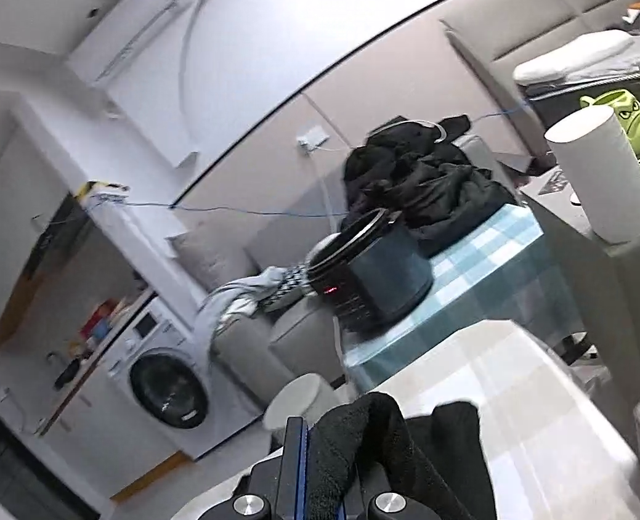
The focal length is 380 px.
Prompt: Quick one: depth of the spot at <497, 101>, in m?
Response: 2.473 m

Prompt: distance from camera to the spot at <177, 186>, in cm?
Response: 270.7 cm

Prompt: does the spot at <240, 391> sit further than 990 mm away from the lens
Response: yes

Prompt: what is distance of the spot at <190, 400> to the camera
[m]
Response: 2.051 m

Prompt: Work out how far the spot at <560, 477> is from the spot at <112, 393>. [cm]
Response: 269.3 cm

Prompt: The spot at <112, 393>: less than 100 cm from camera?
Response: no

